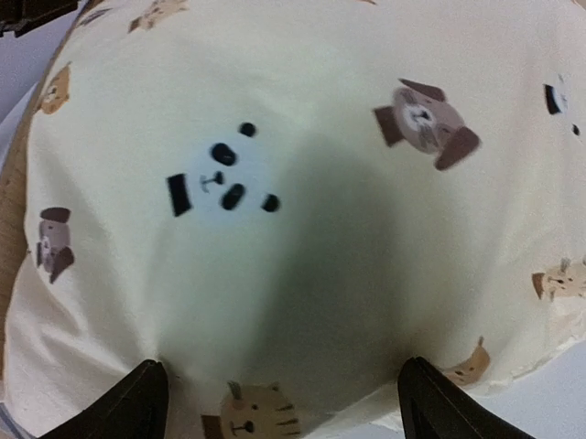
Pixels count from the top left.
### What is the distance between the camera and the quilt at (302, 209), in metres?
approx. 0.105 metres

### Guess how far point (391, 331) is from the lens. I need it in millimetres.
approx. 99 millimetres

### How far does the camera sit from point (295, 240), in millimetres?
approx. 104 millimetres

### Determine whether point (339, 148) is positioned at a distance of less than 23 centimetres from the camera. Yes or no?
yes

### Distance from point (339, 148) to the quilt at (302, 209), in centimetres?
approx. 2.6 centimetres

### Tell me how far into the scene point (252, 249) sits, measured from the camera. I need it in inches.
approx. 4.0 inches

